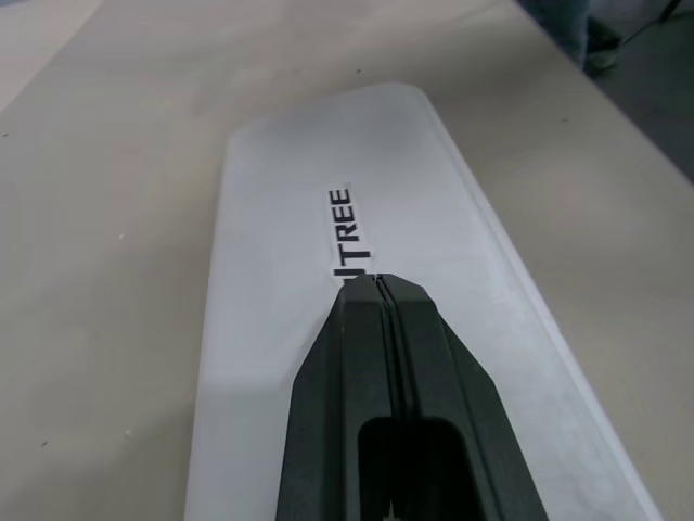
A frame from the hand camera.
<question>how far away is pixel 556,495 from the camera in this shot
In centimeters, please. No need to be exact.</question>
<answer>~7 cm.</answer>
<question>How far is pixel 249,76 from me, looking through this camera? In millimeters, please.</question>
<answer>~271 mm.</answer>
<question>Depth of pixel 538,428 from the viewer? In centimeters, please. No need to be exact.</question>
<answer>~8 cm.</answer>
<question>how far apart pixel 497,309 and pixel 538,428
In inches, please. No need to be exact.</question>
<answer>~1 in.</answer>
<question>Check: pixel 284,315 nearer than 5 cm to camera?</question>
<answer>No.</answer>
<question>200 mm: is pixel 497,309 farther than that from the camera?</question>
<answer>No.</answer>
